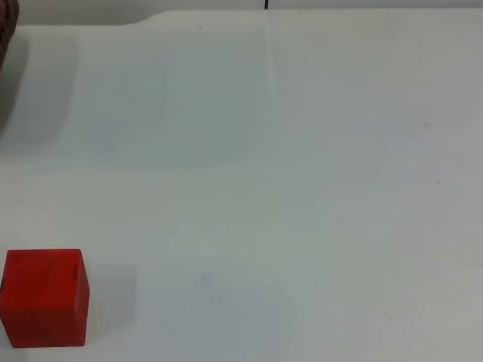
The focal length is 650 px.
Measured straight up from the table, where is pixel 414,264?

0.0 cm

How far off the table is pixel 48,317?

3.9 cm

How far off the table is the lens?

37.9 cm

